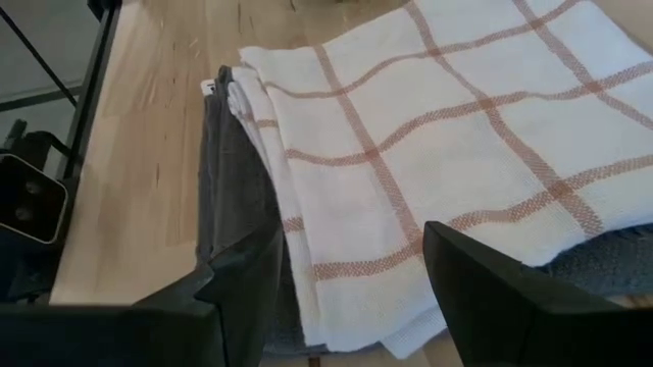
alignment offset from the gripper's centerline to the dark grey towel located at 604,265: right by 0.118m, down by 0.032m
end effector approach offset of the dark grey towel located at 604,265: 0.033m
